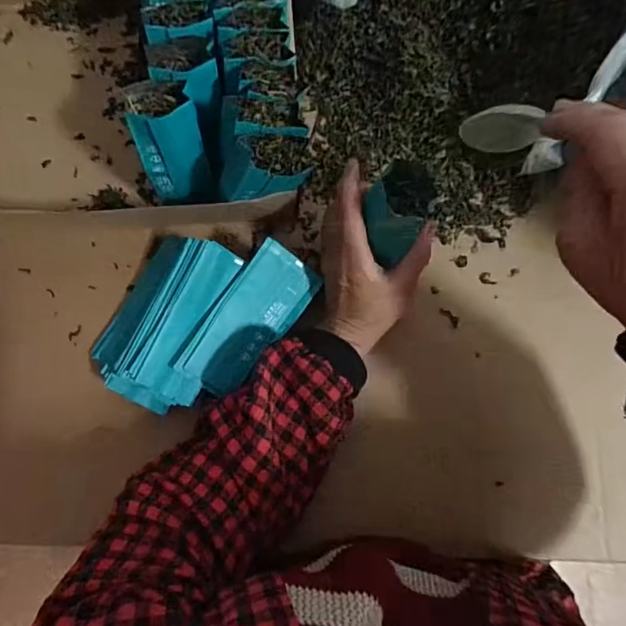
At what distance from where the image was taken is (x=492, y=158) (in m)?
0.476

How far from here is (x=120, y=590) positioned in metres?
0.264

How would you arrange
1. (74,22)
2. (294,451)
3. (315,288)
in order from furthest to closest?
1. (74,22)
2. (315,288)
3. (294,451)

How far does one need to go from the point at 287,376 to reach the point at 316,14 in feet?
1.152

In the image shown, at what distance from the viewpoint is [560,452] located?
450 mm

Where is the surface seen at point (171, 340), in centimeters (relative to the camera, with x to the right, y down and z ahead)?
(-12.6, 2.4, 38.8)

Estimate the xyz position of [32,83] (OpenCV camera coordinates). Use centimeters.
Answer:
(-29.6, -24.1, 44.7)

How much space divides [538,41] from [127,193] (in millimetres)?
403

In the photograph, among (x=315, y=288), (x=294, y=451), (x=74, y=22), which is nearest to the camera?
(x=294, y=451)

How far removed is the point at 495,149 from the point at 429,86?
18.0cm

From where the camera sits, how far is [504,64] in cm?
45.8

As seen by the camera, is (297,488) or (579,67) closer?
(297,488)

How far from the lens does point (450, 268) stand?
467 millimetres

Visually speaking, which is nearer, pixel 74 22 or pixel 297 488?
pixel 297 488

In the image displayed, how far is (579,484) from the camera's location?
44.5cm

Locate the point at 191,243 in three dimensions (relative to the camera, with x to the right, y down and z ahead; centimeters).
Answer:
(-10.9, -6.1, 39.2)

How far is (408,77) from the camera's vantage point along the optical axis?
1.504ft

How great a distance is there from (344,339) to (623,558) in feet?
1.020

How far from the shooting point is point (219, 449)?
34.7 centimetres

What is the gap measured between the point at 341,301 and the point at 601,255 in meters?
0.179

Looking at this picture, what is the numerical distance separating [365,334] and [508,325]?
14.7 centimetres

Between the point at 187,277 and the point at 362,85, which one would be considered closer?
the point at 187,277

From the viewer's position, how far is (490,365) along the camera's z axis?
0.457 metres
